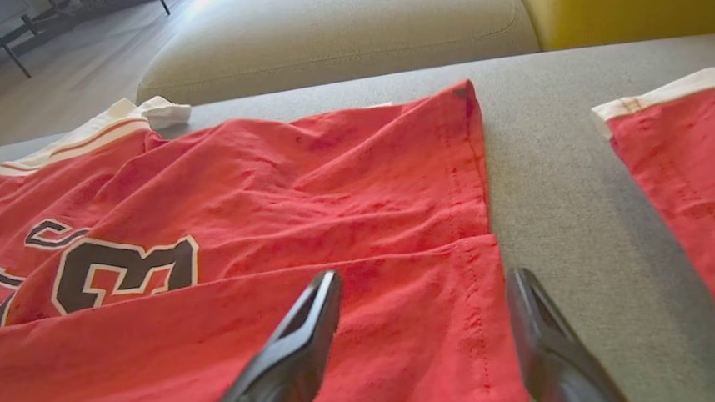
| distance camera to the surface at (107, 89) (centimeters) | 169.7 |
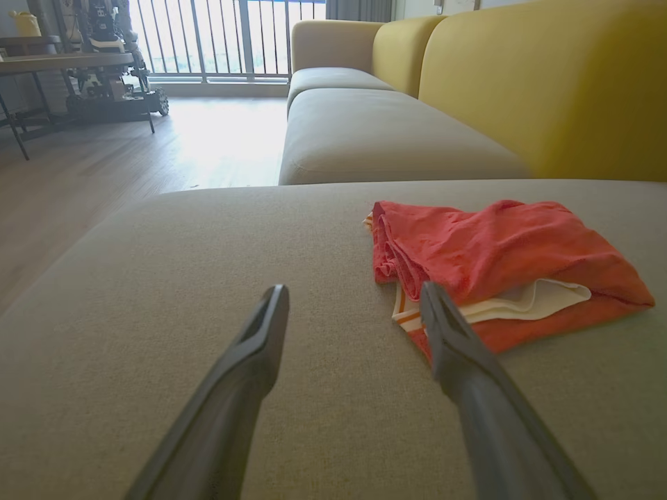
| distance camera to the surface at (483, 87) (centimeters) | 100.5 |
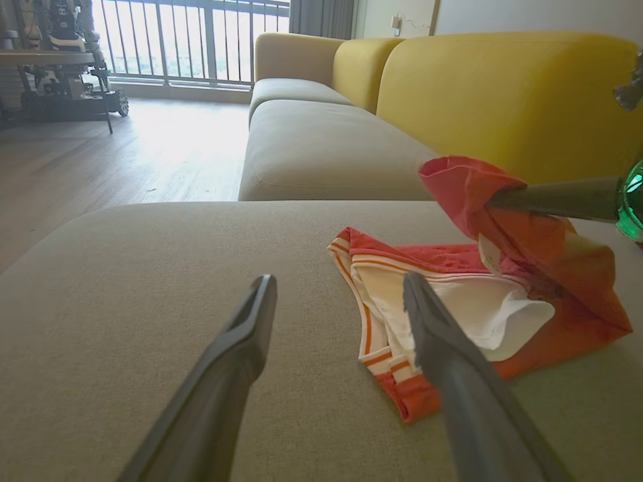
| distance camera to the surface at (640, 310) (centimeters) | 30.3 |
